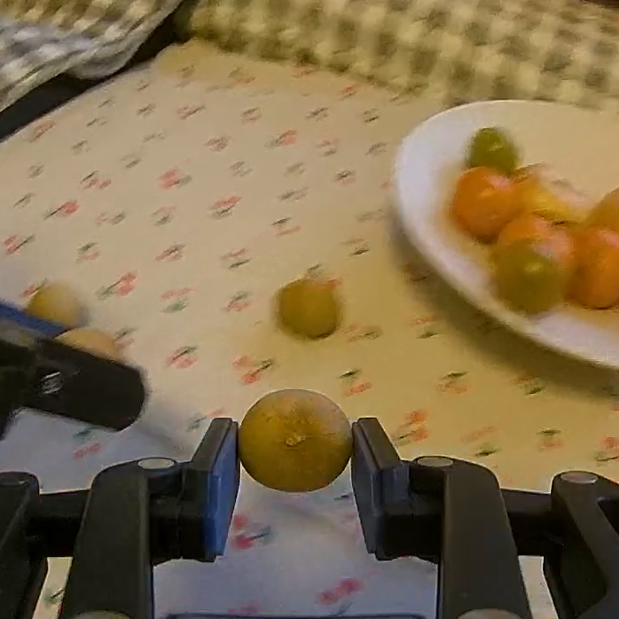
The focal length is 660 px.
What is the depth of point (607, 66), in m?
0.404
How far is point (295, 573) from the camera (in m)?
0.214
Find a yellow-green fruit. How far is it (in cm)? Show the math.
Pixel: (297, 441)
Edge pixels: (295, 389), (295, 492)
Size in pixels = 492 − 389 = 103 px
True size ≈ 2.3 cm
Distance from the camera = focal length × true size ÷ size in pixels = 660 × 2.3 ÷ 103 = 14.7 cm
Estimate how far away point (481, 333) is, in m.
0.299
